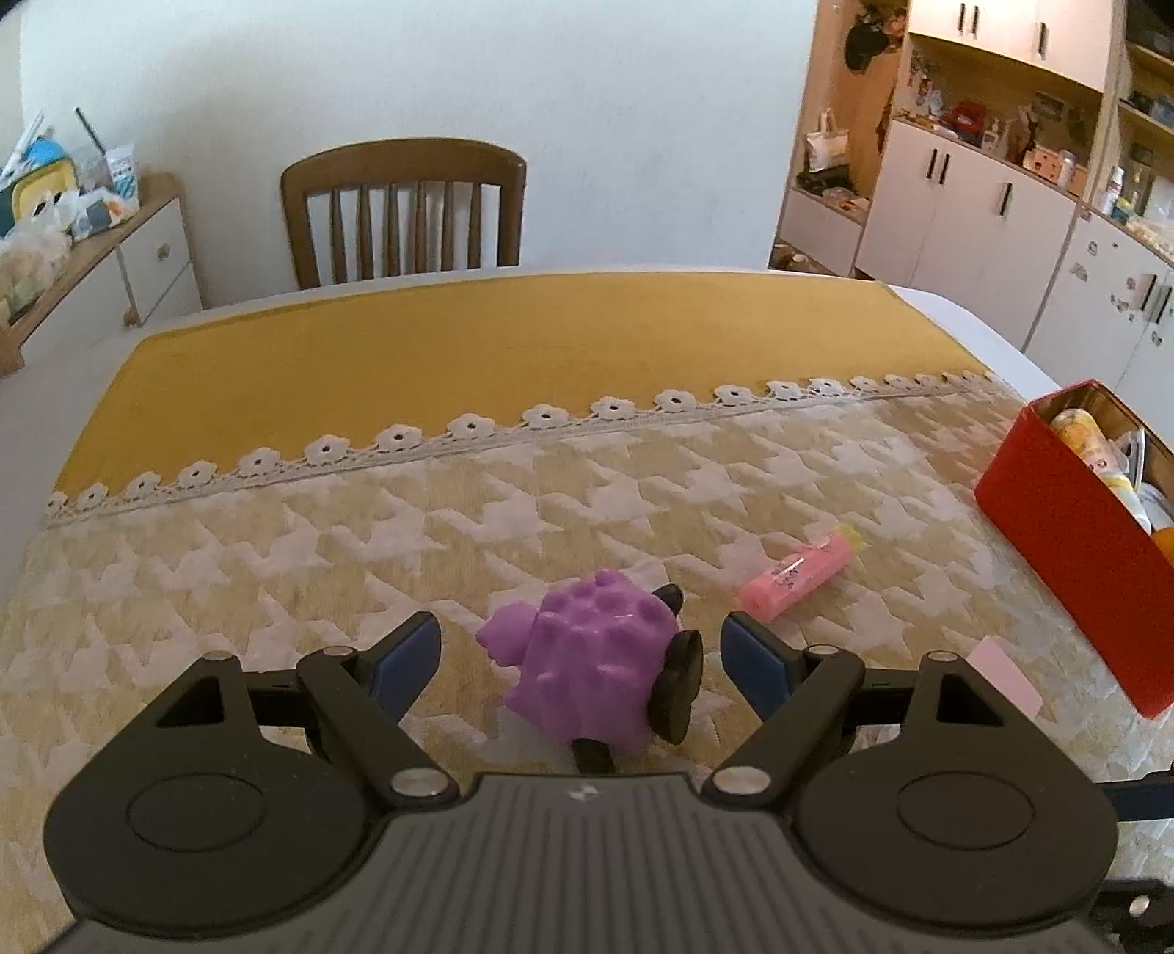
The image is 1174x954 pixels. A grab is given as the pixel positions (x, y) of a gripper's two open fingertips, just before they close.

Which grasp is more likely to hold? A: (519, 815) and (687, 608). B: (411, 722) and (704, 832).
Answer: A

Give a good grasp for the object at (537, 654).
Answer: [[458, 713], [723, 662]]

